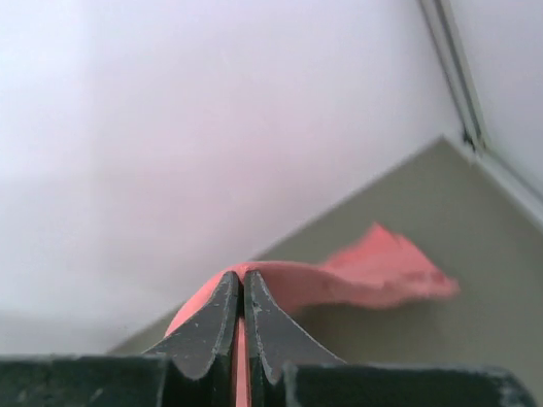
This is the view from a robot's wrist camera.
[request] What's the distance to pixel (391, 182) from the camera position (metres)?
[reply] 0.795 metres
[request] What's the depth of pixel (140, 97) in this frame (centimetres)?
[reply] 59.6 centimetres
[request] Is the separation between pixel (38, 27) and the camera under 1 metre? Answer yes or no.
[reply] yes
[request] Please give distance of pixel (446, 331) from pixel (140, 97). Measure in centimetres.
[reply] 56.3 centimetres
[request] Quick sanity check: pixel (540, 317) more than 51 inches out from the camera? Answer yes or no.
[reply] no
